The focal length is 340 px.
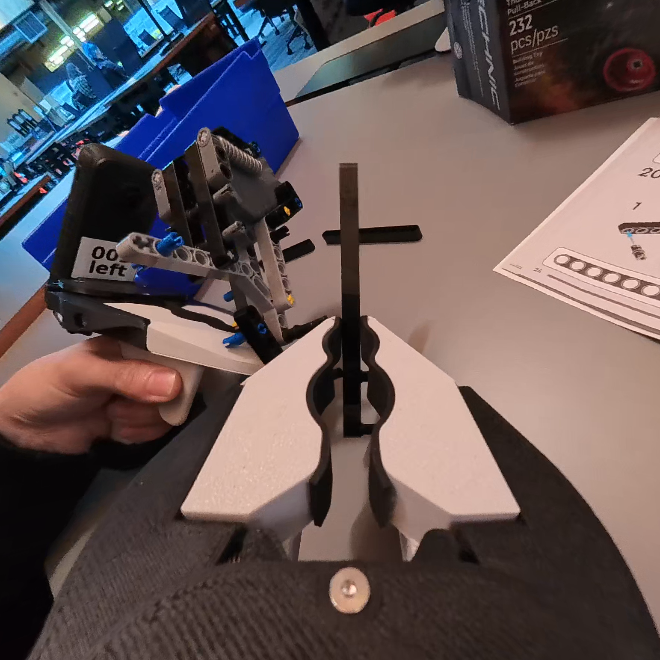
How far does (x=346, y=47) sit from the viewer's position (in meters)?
0.586

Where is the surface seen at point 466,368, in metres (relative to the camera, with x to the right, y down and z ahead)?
(0.068, 0.020, 0.165)

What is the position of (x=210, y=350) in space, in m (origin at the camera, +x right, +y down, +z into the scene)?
(-0.056, 0.011, 0.166)

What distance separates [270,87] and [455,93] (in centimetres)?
21.2

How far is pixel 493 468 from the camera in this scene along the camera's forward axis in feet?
0.224

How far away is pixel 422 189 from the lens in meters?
0.266

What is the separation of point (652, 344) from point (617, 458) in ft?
0.163

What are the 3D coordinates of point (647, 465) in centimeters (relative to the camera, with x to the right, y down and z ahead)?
(11.0, 4.7, 10.9)

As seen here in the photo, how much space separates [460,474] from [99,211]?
25.0 cm

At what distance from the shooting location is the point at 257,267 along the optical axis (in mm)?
176

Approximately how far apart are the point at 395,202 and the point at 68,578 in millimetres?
276

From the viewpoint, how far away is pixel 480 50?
0.249m

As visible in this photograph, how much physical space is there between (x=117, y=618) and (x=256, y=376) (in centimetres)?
5.8

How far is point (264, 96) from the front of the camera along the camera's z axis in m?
0.407

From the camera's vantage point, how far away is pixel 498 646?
4.1 cm

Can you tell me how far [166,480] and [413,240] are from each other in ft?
0.694

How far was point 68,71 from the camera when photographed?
4.877 meters

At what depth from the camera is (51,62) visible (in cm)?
507.5
